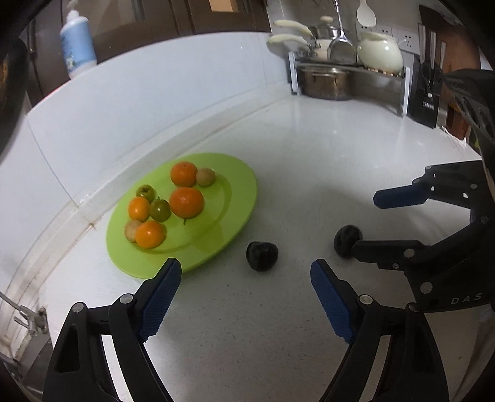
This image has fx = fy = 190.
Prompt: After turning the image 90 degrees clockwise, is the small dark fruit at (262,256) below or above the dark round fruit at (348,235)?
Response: Above

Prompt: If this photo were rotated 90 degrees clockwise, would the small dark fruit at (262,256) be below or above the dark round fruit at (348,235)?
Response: Above

